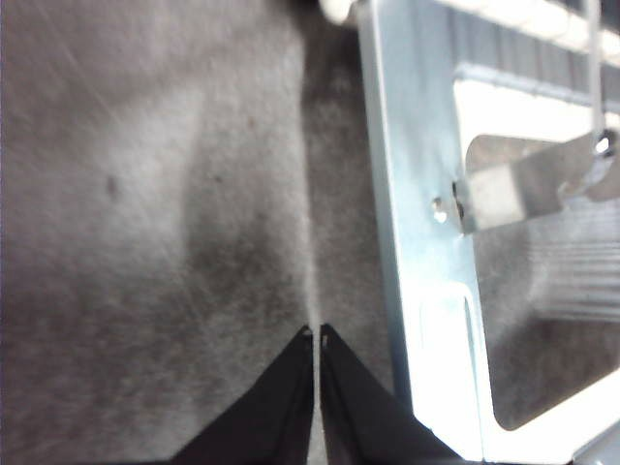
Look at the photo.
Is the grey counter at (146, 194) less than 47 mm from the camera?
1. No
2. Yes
1.
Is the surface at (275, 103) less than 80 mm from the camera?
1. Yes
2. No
2.
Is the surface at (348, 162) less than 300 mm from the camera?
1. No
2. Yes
2.
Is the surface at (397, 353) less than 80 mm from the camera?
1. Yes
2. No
2.
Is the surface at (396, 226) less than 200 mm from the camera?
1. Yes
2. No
1.
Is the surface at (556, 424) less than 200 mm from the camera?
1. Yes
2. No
1.
